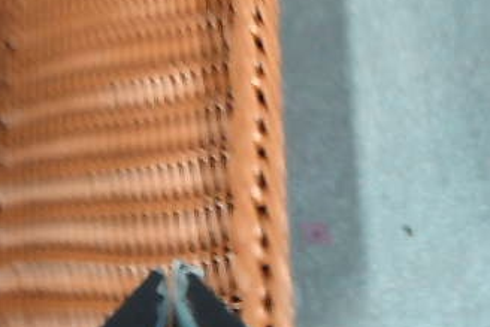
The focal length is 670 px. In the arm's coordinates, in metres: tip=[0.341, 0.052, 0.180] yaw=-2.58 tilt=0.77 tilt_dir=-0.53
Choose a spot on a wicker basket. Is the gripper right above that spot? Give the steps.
Wicker basket: pixel (79, 135)
Where the gripper would land: (337, 324)
Gap right in the image ≈ -0.116 m
Gap up in the image ≈ 0.090 m
Image right, in the arm's axes = (cos(yaw), sin(yaw)) = (cos(-2.58), sin(-2.58)) = (-0.846, -0.533)
Image up, in the arm's axes = (-sin(yaw), cos(yaw)) = (0.533, -0.846)
Move = gap right · image right + gap up · image up = -0.116 · (-0.846, -0.533) + 0.090 · (0.533, -0.846) = (0.146, -0.014) m
Target = tip + move = (0.341, 0.052) + (0.146, -0.014) = (0.487, 0.038) m
Length of the move = √(0.146² + (-0.014)²) = 0.147 m
Lined up (within 0.02 m)? 0.147 ≥ 0.02, so no
